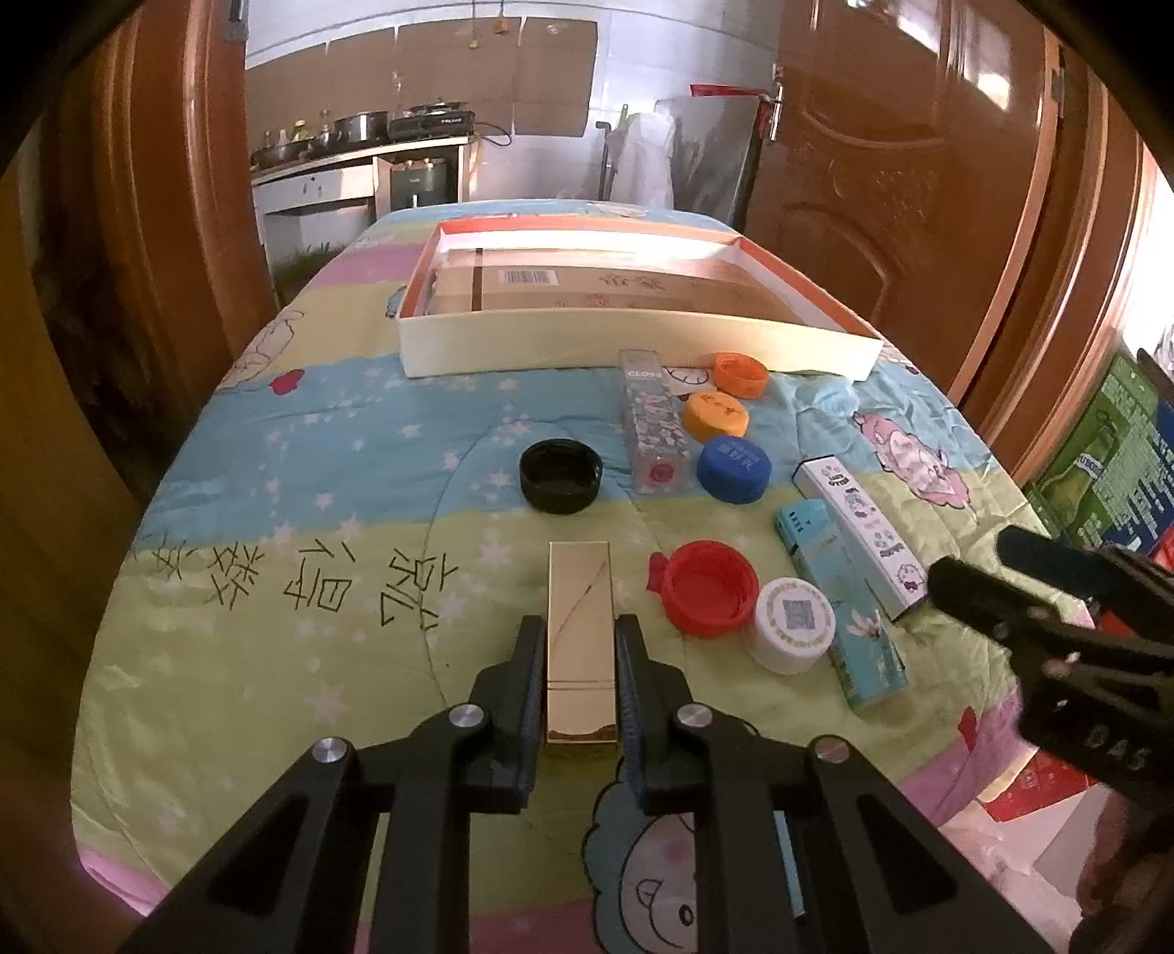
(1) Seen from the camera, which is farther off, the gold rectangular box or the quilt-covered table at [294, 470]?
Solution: the quilt-covered table
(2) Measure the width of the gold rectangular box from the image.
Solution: approximately 1.7 centimetres
